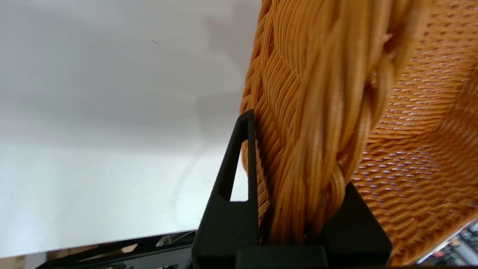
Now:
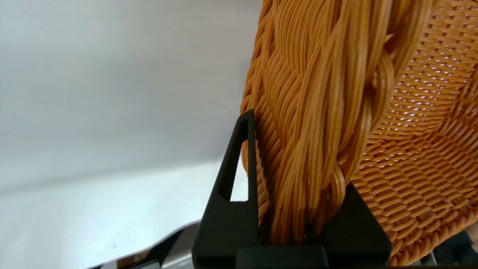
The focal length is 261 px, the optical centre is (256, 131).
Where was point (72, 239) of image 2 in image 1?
[197, 199]
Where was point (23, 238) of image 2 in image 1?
[182, 188]
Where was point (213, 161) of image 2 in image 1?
hidden
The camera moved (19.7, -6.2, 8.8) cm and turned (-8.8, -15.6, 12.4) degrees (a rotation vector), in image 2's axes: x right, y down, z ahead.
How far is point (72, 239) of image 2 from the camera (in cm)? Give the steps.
Match in image 1: (197, 199)
Lens distortion: small
With the camera's turn undone = (197, 199) rotated by (8.8, 15.6, -12.4) degrees = (280, 160)
Parallax in x = 280 - 72 = 208 px
Pixels from centre = 280 - 256 = 24 px
Depth = (focal length · move right - pixels from centre · move ahead) / parallax = (261 · 19.7 - 24 · 8.8) / 208 = (5141.7 - 211.2) / 208 = 4930.5 / 208 = 23.7 cm
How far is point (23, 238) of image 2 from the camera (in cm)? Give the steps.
Match in image 1: (182, 188)
Lens distortion: small
With the camera's turn undone = (182, 188) rotated by (8.8, 15.6, -12.4) degrees = (264, 152)
Parallax in x = 264 - 23 = 241 px
Pixels from centre = 264 - 256 = 8 px
Depth = (focal length · move right - pixels from centre · move ahead) / parallax = (261 · 19.7 - 8 · 8.8) / 241 = (5141.7 - 70.4) / 241 = 5071.3 / 241 = 21.0 cm
